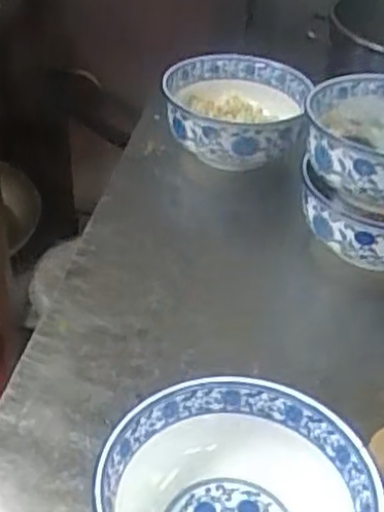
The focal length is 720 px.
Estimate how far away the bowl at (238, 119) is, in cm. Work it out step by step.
Edges: (161, 87), (314, 87)
Real size ≈ 17.6 cm
Size in the image = 314 − 161 = 153 px
Distance = focal length × real size ÷ size in the image = 720 × 17.6 ÷ 153 = 82.8 cm
